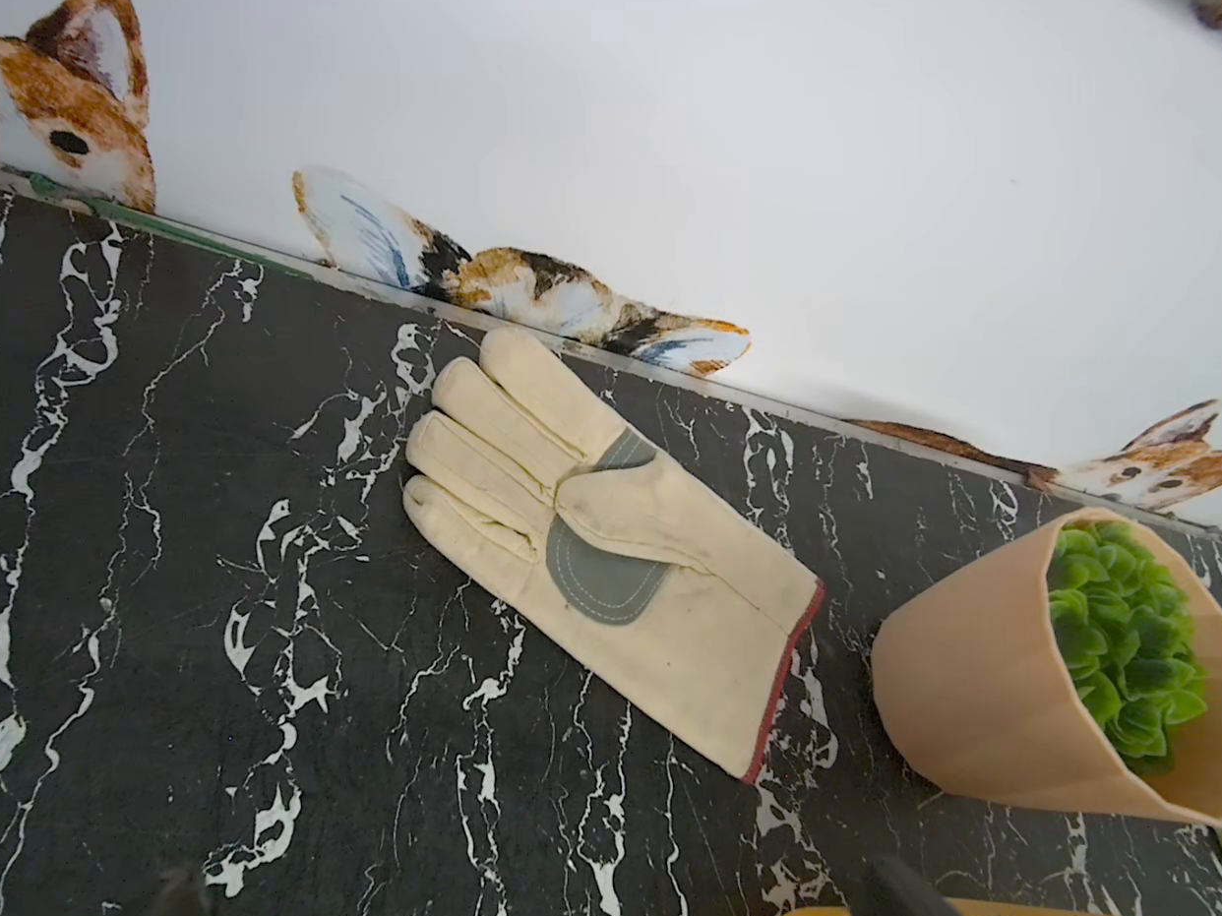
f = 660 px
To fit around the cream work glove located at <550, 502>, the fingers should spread 12.4 cm.
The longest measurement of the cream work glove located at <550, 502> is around 24.1 cm.
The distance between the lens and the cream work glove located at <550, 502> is 35.6 cm.
